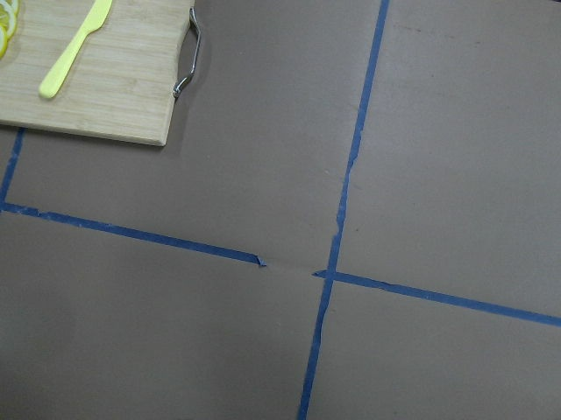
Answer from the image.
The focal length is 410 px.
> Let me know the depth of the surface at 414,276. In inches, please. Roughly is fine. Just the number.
18
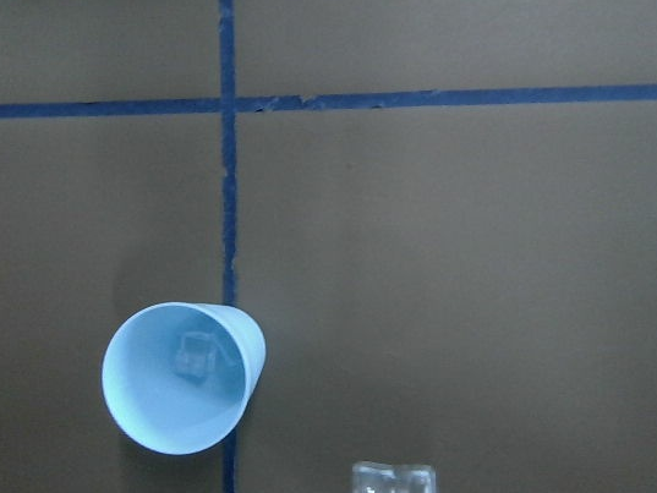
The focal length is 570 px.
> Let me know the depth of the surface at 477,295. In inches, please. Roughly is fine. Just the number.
14
